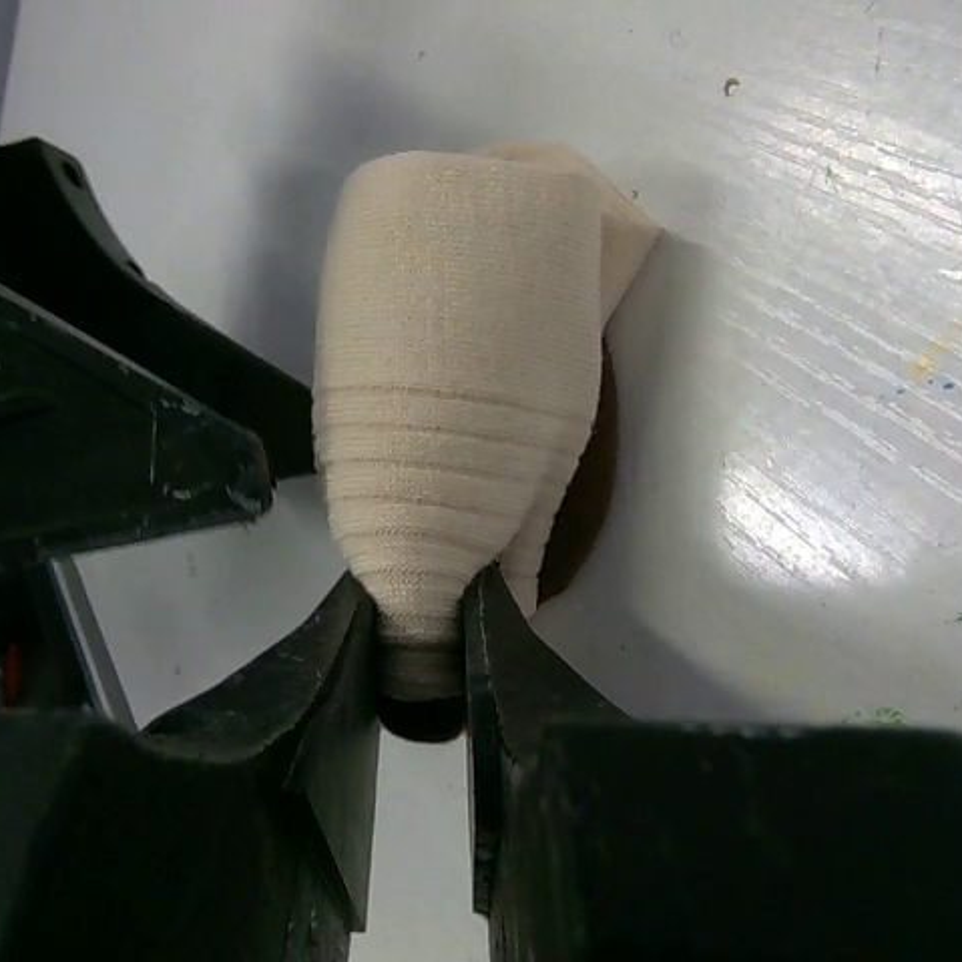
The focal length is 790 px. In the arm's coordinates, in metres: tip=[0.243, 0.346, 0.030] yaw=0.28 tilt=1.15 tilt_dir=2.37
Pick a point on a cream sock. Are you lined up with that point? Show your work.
Cream sock: pixel (476, 270)
Where the gripper would land if lowered straight down: (510, 570)
Offset right in the picture ~ 0.028 m (measured in the arm's xy plane; from this camera angle, the point appears left of the landing spot)
Offset up in the picture ~ 0.049 m
Picture right, in the arm's axes = (cos(yaw), sin(yaw)) = (cos(0.28), sin(0.28)) = (0.961, 0.276)
Picture up, in the arm's axes = (-sin(yaw), cos(yaw)) = (-0.276, 0.961)
Move = offset right * picture right + offset up * picture up = 0.028 * (0.961, 0.276) + 0.049 * (-0.276, 0.961) = (0.013, 0.055) m
Goal = tip + move = (0.243, 0.346) + (0.013, 0.055) = (0.256, 0.401) m
Length of the move = sqrt(0.013**2 + 0.055**2) = 0.057 m
Lined up (within 0.02 m)? 0.057 >= 0.02, so no
